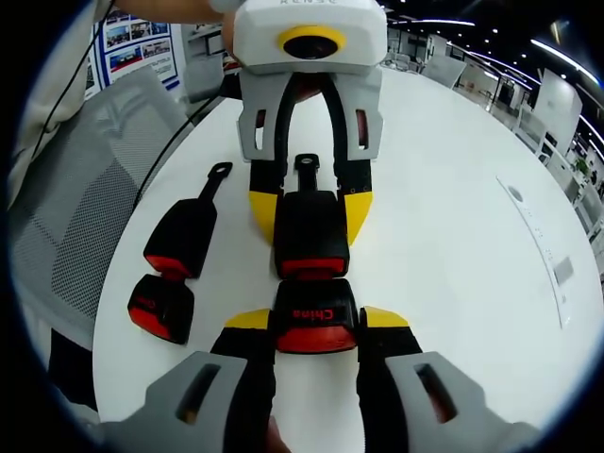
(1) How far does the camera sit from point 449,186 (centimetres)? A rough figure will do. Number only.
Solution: 22
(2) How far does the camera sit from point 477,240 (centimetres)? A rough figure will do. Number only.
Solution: 17
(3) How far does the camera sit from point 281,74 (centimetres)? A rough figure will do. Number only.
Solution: 9
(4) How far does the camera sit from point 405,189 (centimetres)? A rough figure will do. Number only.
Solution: 21
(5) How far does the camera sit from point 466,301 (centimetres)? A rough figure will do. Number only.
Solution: 13
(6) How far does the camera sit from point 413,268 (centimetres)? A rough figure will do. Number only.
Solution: 15
